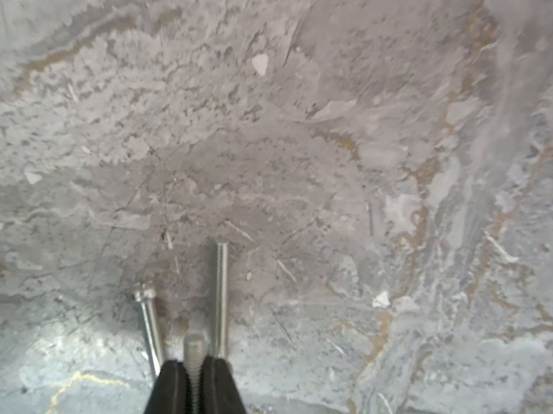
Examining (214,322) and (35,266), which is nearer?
(35,266)

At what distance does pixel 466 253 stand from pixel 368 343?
0.046m

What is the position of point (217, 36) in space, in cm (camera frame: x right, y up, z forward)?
(-1.8, 4.9, 10.5)

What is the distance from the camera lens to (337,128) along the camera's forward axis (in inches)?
4.83

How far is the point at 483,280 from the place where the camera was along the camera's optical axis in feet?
0.497

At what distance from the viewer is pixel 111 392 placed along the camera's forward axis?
0.119 m

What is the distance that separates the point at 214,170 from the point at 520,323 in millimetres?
127

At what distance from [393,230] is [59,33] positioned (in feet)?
0.405

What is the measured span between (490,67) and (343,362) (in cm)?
10.6

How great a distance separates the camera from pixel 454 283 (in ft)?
0.487

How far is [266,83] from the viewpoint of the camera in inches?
4.43

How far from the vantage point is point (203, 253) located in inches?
4.66

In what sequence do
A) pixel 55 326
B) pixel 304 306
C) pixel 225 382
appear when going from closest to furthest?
pixel 225 382 → pixel 55 326 → pixel 304 306

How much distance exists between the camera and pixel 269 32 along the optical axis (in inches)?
4.31

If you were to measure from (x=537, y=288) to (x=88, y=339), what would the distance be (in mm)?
162

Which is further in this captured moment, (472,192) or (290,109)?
(472,192)

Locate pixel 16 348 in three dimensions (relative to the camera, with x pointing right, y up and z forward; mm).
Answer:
(-85, -44, 106)

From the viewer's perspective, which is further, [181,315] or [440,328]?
[440,328]

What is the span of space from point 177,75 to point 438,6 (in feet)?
0.282

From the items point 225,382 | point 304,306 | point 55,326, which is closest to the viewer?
point 225,382

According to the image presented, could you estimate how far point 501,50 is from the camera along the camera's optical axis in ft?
0.438

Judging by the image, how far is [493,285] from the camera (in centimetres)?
15.3

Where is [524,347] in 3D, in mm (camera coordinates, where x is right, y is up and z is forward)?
(89, -48, 163)
